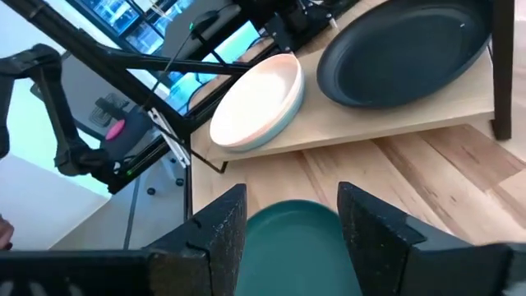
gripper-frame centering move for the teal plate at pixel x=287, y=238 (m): 0.01 right, 0.17 down
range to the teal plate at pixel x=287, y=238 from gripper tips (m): 0.24
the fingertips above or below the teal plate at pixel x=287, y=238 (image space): above
